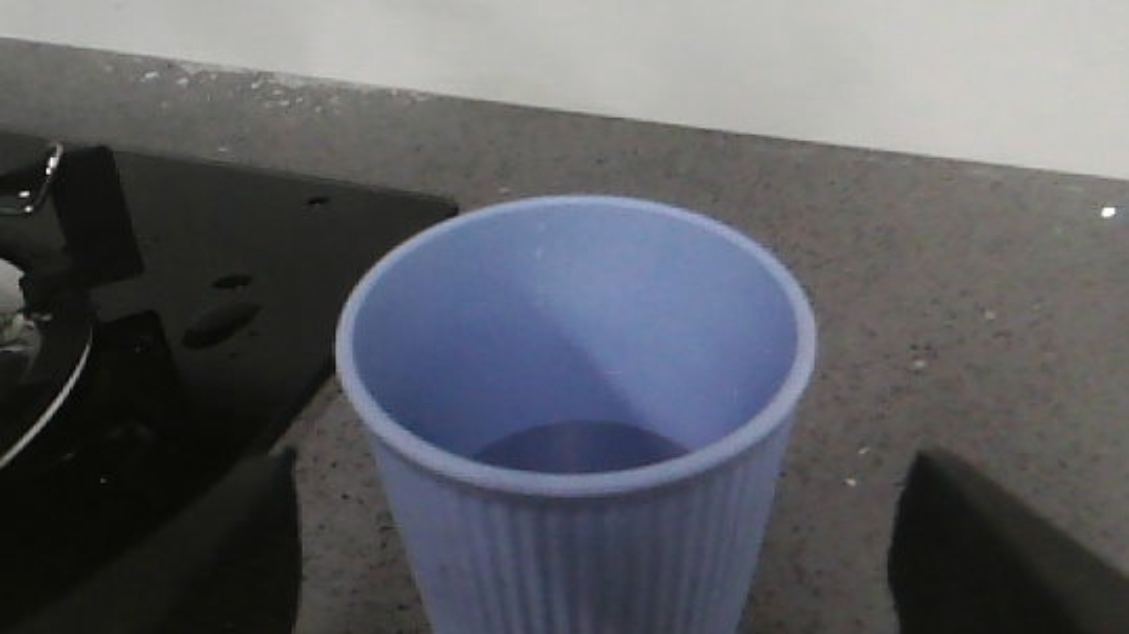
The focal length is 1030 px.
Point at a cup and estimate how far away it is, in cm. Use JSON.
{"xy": [573, 481], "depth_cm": 15.1}
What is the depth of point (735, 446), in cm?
15.5
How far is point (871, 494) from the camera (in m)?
0.29
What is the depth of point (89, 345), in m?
0.33
